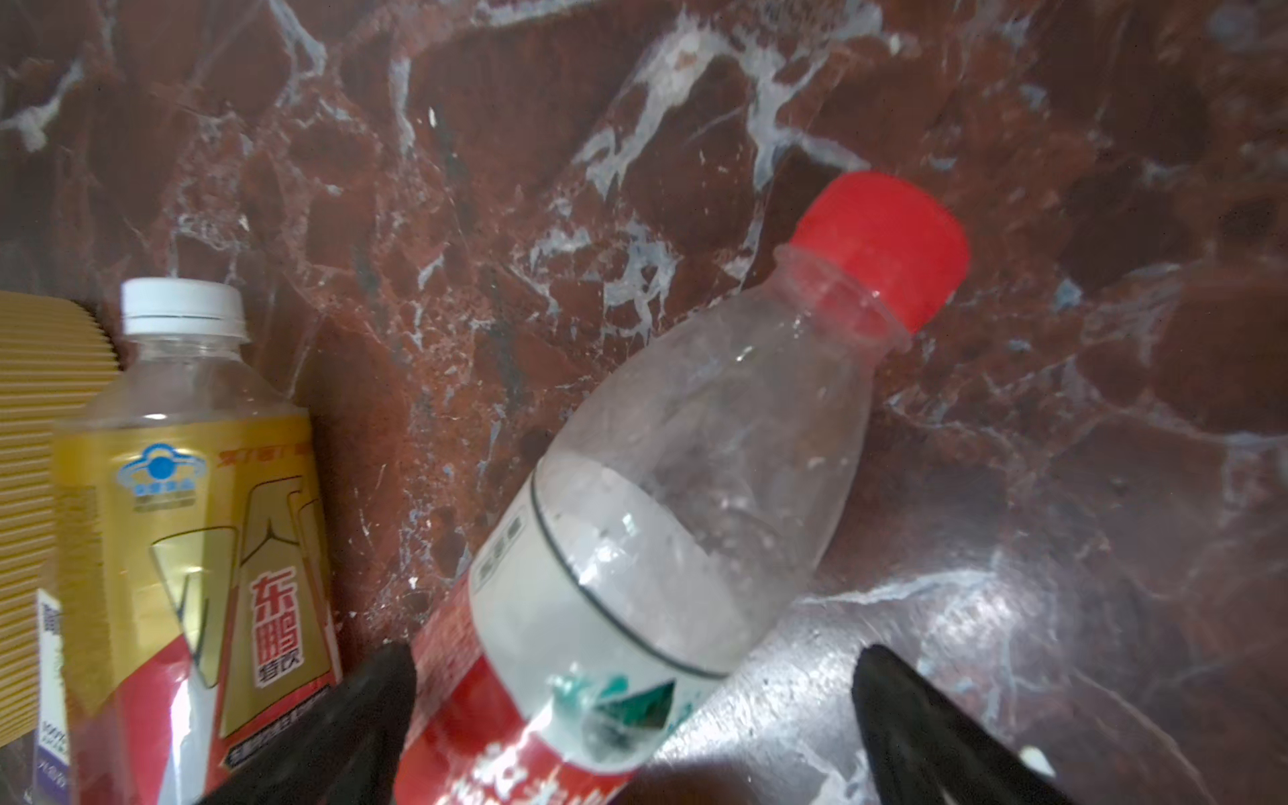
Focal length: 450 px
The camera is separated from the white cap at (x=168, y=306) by 14.8 cm.
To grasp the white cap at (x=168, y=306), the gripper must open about 1.7 cm.
